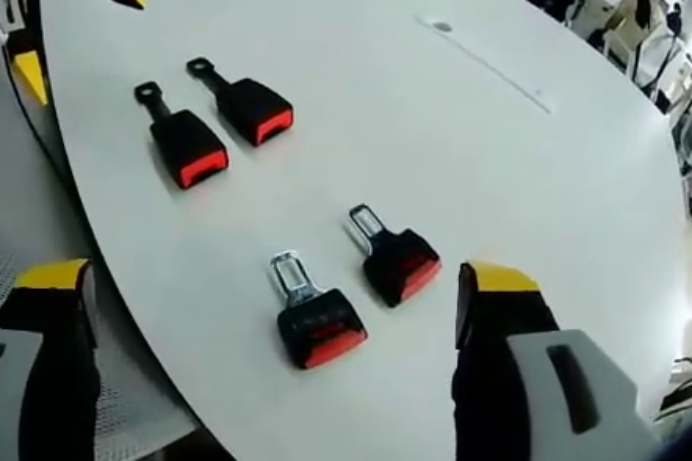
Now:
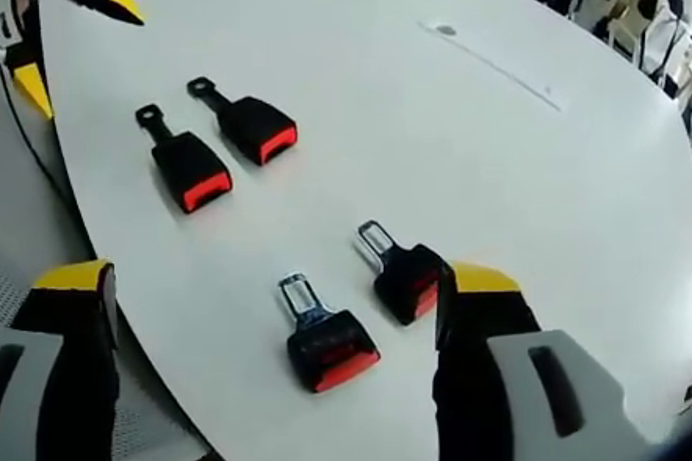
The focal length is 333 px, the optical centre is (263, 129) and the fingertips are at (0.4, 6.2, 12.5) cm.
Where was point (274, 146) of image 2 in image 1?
[271, 128]
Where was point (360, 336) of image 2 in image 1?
[350, 316]
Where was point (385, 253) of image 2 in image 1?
[375, 236]
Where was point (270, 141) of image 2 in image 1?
[266, 123]
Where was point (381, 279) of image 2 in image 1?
[369, 261]
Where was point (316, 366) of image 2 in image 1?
[304, 342]
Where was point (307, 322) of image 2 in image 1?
[298, 299]
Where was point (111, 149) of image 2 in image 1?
[109, 125]
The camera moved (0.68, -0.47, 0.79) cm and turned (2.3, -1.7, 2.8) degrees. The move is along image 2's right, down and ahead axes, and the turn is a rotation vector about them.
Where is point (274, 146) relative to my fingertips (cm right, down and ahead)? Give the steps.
Match in image 1: (271, 128)
Lens distortion: small
Corrected for the turn = (271, 128) rotated by (-2.3, 1.7, -2.8) degrees = (281, 141)
Disparity in x = 281 - 274 = 7 px, too small to triangulate
Depth ≈ 31.0 cm
Right of the camera = (x - centre x) * depth / focal length = (274 - 263) * 31.0 / 333 = 1.0 cm
Down from the camera = (y - centre y) * depth / focal length = (146 - 129) * 31.0 / 333 = 1.6 cm
Offset = (right, down, depth) - fingertips = (1.0, 1.6, 31.0) - (0.4, 6.2, 12.5) = (0.6, -4.6, 18.5) cm
Between the fingers? no
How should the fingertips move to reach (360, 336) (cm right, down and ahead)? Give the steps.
Match in image 1: (350, 316)
Lens distortion: too large to triangulate
Depth ≈ 18.0 cm
Right of the camera ≈ 6.3 cm
Down from the camera ≈ 13.5 cm
Offset = (right, down, depth) - fingertips = (6.3, 13.5, 18.0) - (0.4, 6.2, 12.5) = (5.9, 7.3, 5.5) cm
Between the fingers? no
